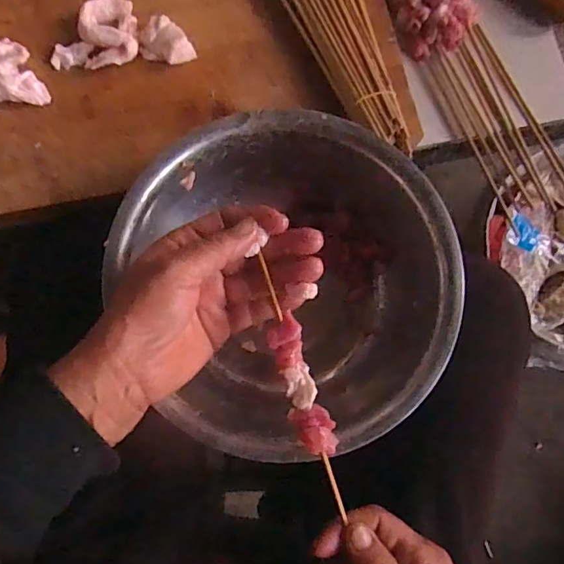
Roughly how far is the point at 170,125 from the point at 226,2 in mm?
109

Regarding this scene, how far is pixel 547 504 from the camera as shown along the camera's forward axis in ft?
2.551

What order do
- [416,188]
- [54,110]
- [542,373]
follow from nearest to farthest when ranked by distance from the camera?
[416,188] → [54,110] → [542,373]

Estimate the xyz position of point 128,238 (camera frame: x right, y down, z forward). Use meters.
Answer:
(-0.101, -0.028, 0.332)

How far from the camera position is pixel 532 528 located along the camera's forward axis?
76.8 cm

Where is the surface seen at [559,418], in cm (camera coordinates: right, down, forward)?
(44.2, 21.9, 80.3)

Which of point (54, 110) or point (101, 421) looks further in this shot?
point (54, 110)

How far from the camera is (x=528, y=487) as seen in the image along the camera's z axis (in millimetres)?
782

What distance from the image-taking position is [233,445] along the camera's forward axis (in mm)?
306

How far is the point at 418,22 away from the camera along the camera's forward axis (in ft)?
1.387

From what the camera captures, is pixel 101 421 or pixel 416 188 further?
pixel 416 188

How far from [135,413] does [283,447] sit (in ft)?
0.310

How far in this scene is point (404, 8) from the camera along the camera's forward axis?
1.403ft

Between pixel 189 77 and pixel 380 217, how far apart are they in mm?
184

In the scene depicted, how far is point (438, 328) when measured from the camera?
12.88 inches

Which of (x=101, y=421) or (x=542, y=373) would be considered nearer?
(x=101, y=421)

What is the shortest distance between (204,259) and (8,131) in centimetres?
21.8

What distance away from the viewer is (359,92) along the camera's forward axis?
0.377 m

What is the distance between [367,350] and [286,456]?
0.379ft

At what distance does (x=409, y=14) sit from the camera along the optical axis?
426 millimetres

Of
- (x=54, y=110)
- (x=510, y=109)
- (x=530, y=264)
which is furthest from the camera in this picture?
(x=530, y=264)

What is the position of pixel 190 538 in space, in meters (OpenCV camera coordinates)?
(-0.061, 0.171, 0.332)

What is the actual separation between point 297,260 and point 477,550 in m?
0.688
